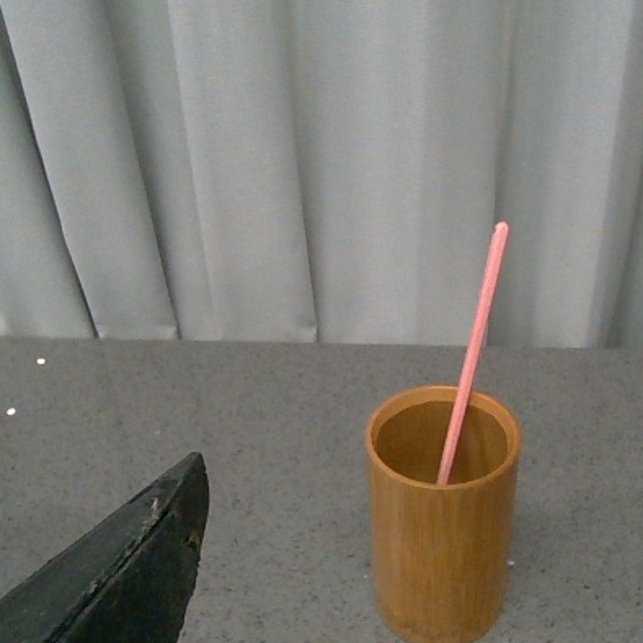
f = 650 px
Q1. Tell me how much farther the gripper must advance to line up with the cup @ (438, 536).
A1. Around 6.0 inches

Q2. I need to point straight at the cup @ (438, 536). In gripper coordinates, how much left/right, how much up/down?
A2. 0.3 inches right and 7.2 inches down

